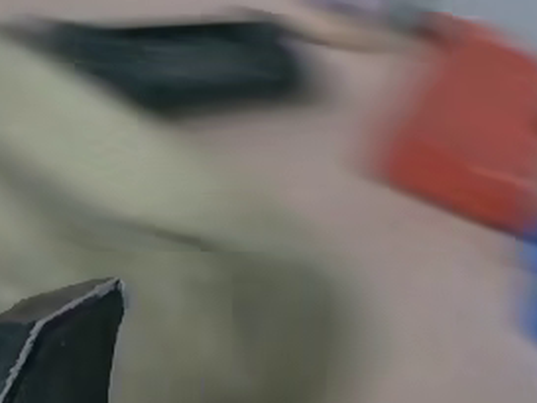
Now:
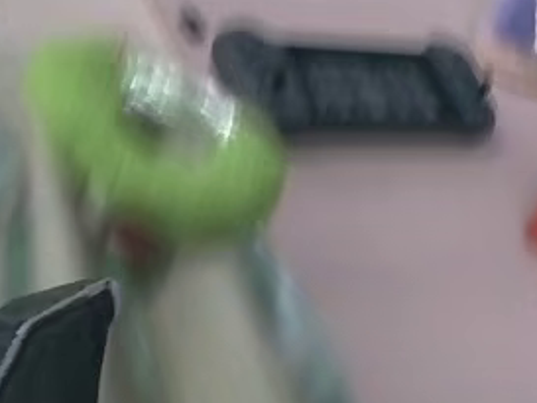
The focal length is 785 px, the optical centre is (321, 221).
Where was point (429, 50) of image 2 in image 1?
[251, 19]
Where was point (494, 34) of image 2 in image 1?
[314, 3]
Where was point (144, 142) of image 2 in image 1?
moved
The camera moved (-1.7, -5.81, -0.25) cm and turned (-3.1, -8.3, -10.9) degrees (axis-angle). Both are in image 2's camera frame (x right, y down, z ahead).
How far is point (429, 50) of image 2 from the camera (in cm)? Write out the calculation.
In image 1: (251, 19)
Lens distortion: small
Corrected for the turn = (251, 19) rotated by (3.1, 8.3, 10.9) degrees = (408, -26)
Disparity in y = -26 - 50 = -76 px
Pixels from centre = -26 - 221 = -247 px
Depth = (focal length × move down - pixels from centre × move ahead) / disparity = (785 × (-5.81) - (-247) × (-0.25)) / (-76) = (-4560.85 - 61.75) / (-76) = -4622.6 / (-76) = 60.8 cm
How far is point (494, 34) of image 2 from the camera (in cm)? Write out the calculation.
In image 1: (314, 3)
Lens distortion: small
Corrected for the turn = (314, 3) rotated by (3.1, 8.3, 10.9) degrees = (476, -33)
Disparity in y = -33 - 34 = -67 px
Pixels from centre = -33 - 221 = -254 px
Depth = (focal length × move down - pixels from centre × move ahead) / disparity = (785 × (-5.81) - (-254) × (-0.25)) / (-67) = (-4560.85 - 63.5) / (-67) = -4624.35 / (-67) = 69.0 cm
